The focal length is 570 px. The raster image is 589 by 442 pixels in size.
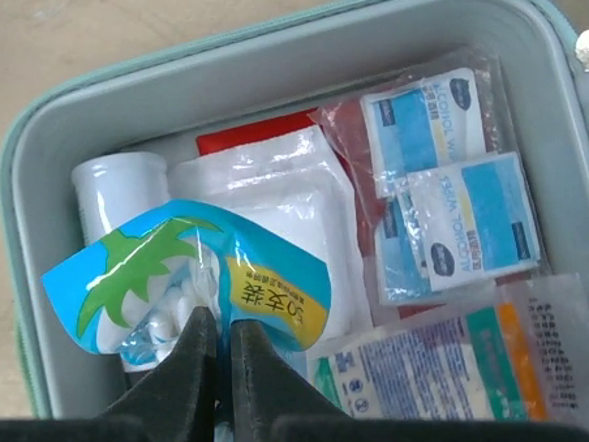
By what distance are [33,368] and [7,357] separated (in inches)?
4.09

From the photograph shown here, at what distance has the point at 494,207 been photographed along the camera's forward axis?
25.0 cm

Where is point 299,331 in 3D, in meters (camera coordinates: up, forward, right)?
(-0.028, 0.143, 0.001)

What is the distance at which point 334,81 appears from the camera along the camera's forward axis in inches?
10.78

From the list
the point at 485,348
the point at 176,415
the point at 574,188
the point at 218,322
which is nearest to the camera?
the point at 176,415

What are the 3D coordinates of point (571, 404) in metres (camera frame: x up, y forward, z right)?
(-0.073, 0.231, 0.108)

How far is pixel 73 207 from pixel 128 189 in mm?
32

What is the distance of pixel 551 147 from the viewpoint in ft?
0.747

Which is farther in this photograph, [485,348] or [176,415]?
[485,348]

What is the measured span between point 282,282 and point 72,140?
6.01 inches

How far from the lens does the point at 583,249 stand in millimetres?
221

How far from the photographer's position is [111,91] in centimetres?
22.7

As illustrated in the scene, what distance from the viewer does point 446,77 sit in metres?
0.259

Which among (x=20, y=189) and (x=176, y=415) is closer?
(x=176, y=415)

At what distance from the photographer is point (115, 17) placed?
313 millimetres

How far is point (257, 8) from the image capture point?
30.9 cm

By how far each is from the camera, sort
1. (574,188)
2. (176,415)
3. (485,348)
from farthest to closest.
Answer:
1. (485,348)
2. (574,188)
3. (176,415)

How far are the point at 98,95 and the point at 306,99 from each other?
0.105 m

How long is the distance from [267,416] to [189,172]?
0.217m

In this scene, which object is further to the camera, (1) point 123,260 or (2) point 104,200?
(2) point 104,200

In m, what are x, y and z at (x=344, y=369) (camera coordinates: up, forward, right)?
(-0.062, 0.234, 0.020)

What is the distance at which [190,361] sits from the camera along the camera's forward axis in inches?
3.96

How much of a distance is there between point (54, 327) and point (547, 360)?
0.201 meters
